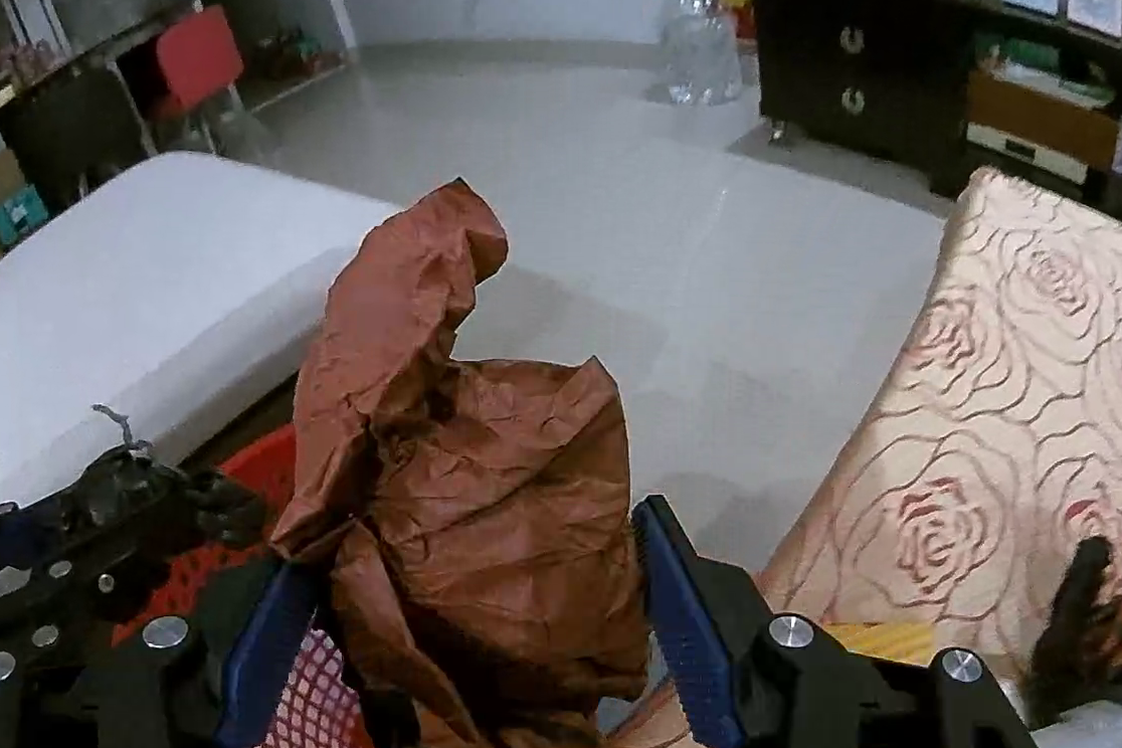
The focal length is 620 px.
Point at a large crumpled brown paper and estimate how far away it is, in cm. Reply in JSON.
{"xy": [477, 523], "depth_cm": 9.7}
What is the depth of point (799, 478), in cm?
70.1
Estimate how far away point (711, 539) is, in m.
0.677
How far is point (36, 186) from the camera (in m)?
1.840
